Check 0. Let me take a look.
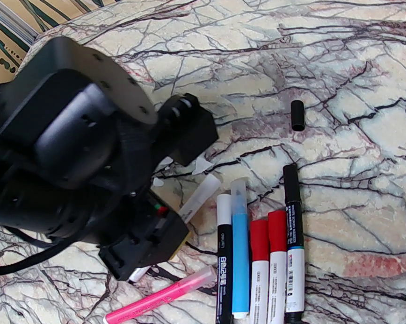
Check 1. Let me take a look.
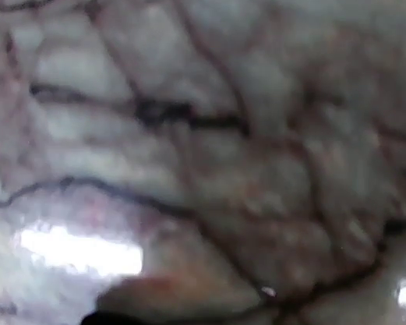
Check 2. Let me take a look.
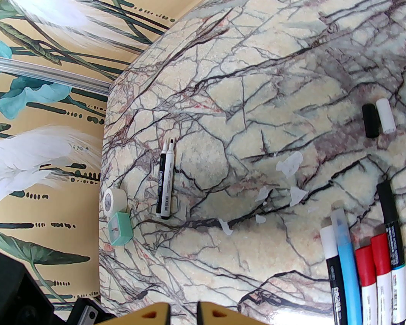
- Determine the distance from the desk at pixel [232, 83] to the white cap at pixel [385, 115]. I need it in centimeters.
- It comes to 23 cm.
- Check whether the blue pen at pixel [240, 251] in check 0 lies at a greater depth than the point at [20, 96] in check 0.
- Yes
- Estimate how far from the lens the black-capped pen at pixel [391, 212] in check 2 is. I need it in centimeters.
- I'd say 17 cm.
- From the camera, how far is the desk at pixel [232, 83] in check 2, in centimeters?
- Estimated at 36 cm.
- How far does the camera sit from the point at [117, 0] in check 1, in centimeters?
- The point at [117, 0] in check 1 sits about 8 cm away.
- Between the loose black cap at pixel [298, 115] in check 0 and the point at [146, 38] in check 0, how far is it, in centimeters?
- Best guess: 32 cm.
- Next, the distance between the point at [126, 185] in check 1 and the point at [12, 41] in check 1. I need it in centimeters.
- approx 3 cm
